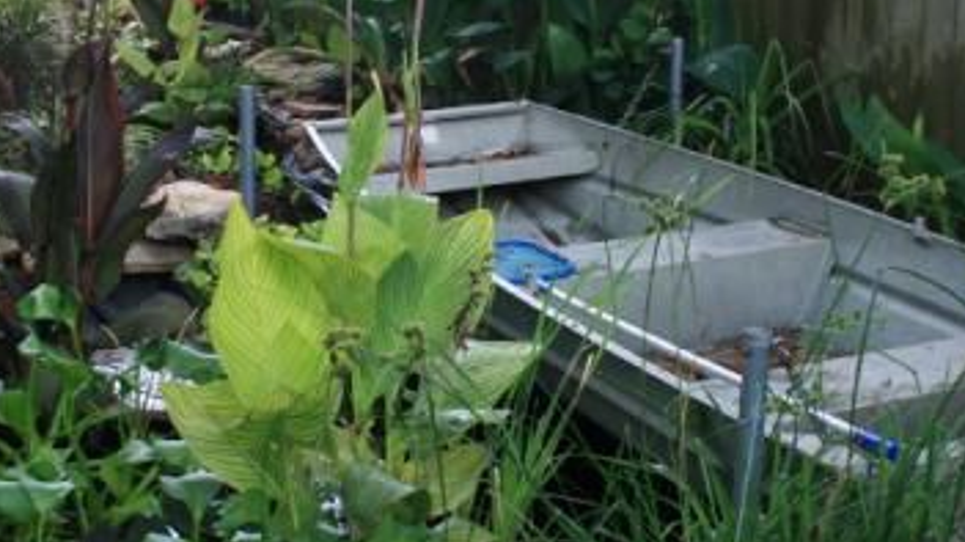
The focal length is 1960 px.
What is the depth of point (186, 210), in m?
5.684
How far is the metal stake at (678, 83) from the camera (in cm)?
613.7
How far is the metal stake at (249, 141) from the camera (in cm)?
550.8
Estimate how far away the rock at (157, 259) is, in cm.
567.6
